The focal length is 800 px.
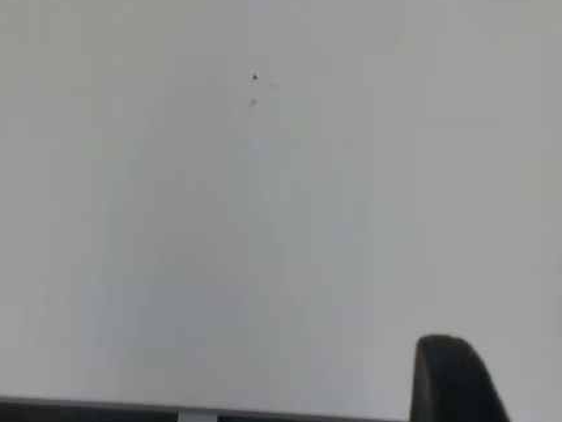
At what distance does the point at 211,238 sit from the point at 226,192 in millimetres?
34

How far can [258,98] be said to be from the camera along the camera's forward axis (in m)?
0.550

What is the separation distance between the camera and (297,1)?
0.590 meters

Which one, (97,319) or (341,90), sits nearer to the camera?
(97,319)

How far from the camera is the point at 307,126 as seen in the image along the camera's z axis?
1.772 ft

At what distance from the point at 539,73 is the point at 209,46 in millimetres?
230

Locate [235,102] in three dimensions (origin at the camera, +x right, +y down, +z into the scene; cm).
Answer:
(-3.1, -7.5, 54.9)

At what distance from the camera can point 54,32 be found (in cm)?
57.5

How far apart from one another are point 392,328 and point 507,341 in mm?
66

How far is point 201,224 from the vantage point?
0.505 metres

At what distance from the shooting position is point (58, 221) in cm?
50.4

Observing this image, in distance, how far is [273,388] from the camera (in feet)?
1.497

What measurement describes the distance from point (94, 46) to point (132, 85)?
0.149 ft

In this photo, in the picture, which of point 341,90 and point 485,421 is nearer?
point 485,421

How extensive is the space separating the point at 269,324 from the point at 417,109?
18.4 cm

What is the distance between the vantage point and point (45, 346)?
466mm

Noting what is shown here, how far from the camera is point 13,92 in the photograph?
1.806 feet

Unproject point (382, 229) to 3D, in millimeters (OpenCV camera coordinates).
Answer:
(64, 12, 505)

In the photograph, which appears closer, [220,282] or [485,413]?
[485,413]

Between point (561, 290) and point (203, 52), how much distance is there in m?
0.286

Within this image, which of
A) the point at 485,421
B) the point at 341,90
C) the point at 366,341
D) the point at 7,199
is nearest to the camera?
the point at 485,421

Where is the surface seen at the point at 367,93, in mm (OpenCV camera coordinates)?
(60, -81, 553)

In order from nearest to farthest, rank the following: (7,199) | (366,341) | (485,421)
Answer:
(485,421), (366,341), (7,199)
